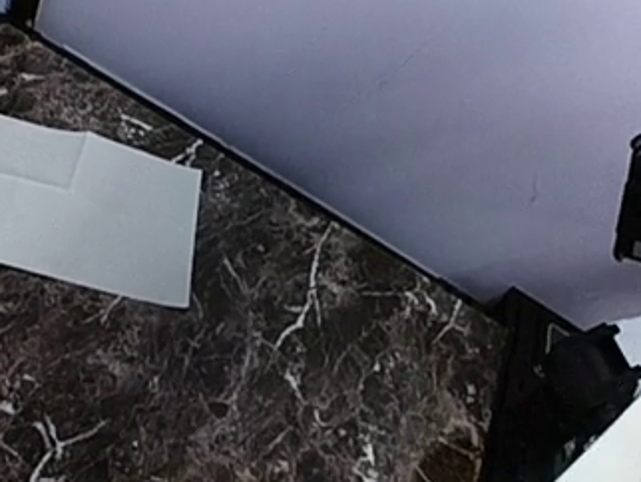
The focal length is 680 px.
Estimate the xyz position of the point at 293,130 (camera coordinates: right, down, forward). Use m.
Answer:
(-0.032, -0.130, 0.799)

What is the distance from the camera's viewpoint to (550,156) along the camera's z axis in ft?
2.33

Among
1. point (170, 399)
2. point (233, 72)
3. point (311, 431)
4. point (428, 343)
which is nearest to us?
point (170, 399)

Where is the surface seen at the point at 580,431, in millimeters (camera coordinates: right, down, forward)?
(227, 167, 555)

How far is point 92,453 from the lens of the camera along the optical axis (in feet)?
1.51

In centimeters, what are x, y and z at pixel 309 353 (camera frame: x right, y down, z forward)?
(-1.0, 10.2, 61.5)

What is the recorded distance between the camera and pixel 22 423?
451mm

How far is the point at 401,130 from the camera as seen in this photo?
756mm

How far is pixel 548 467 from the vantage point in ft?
2.04

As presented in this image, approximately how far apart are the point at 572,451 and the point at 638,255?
367 mm

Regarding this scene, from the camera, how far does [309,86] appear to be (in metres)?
0.76

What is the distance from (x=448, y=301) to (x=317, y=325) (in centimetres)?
18.5

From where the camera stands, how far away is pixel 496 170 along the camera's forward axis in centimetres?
74.0

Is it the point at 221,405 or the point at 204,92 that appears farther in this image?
the point at 204,92

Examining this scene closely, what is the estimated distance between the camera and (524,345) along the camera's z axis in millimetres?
748

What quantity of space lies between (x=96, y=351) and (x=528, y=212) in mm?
491

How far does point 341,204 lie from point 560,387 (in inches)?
14.58

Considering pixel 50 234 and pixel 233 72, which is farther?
pixel 233 72

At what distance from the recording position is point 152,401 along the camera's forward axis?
51.3cm

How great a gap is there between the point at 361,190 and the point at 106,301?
0.36 metres

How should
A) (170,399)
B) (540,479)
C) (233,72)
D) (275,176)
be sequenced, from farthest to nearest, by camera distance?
(275,176) → (233,72) → (540,479) → (170,399)

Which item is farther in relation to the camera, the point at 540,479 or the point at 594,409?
the point at 540,479

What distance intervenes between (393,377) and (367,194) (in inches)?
10.05
